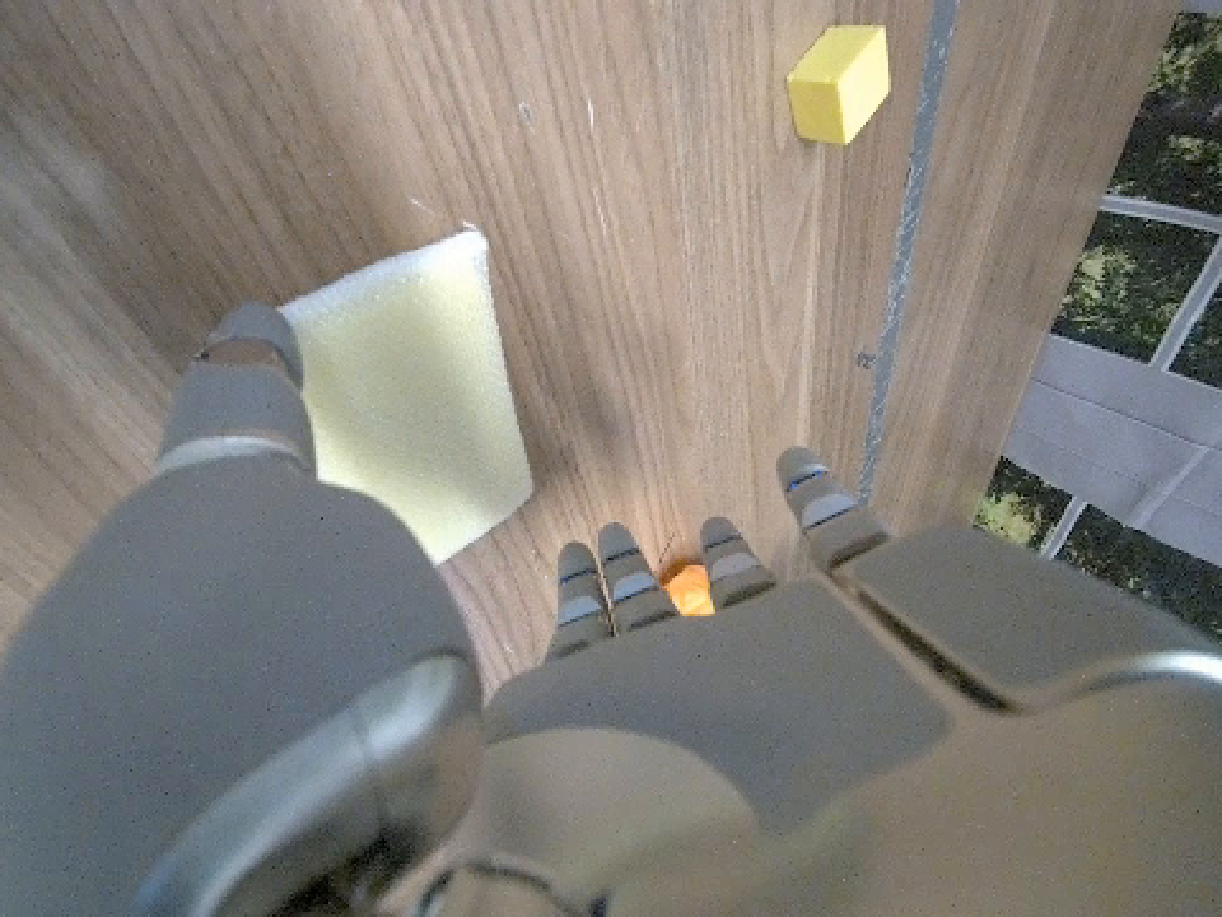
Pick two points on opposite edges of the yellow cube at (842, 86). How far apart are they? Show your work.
Actual span ≈ 3.8 cm
Edge pixels: (787, 86), (889, 86)
Apparent span = 889 - 787 = 102 px
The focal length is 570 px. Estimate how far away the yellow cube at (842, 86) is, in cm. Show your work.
Distance = focal length · actual span / apparent span = 570 · 3.8 / 102 = 21.2 cm
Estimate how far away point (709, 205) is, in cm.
23.2
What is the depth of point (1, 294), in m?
0.13
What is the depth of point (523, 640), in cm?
30.3
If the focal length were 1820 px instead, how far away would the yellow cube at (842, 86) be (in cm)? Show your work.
Distance = focal length · actual span / apparent span = 1820 · 3.8 / 102 = 67.8 cm
